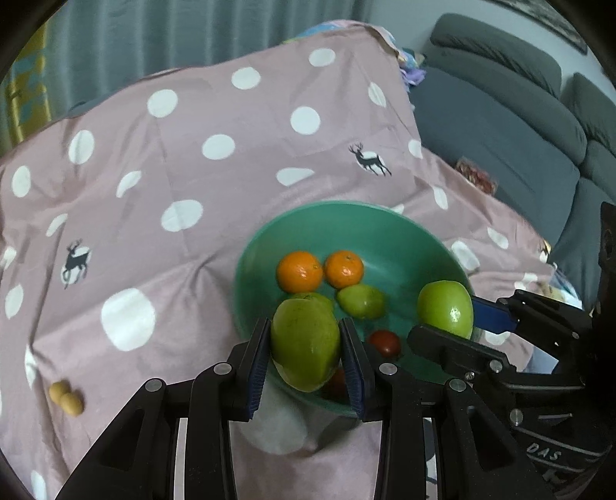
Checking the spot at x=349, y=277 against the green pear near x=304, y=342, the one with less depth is the green pear near x=304, y=342.
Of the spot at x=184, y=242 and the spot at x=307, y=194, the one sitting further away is the spot at x=307, y=194.
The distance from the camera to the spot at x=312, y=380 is 3.7 in.
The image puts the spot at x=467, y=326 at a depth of 3.9 in.
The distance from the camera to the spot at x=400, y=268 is 10.5 in.
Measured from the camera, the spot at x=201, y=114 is 15.8 in away.
